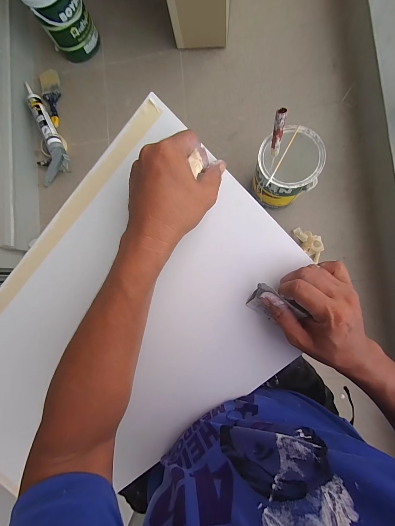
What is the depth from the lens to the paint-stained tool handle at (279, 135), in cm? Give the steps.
Opposite edges: (283, 107), (273, 157)
Real span across the line of sight: about 13.0 cm
Span in the image = sqrt((283 - 273)^2 + (157 - 107)^2) = 51 px
Focal length: about 240 px
Depth = focal length * real span / span in the image = 240 * 13.0 / 51 = 61.2 cm
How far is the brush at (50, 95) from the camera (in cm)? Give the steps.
Opposite edges: (48, 69), (57, 128)
Real span across the line of sight: about 23.1 cm
Span in the image = sqrt((57 - 48)^2 + (128 - 69)^2) = 60 px
Depth = focal length * real span / span in the image = 240 * 23.1 / 60 = 92.4 cm
